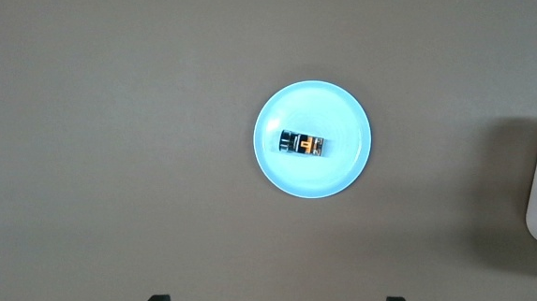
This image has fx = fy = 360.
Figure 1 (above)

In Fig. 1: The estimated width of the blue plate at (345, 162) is 18.6 cm.
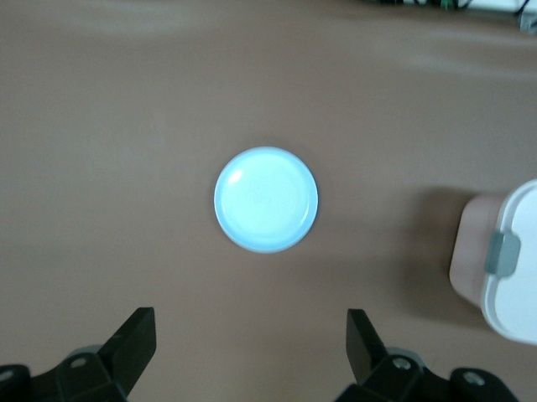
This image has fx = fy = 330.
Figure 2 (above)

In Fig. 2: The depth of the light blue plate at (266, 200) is 59.7 cm.
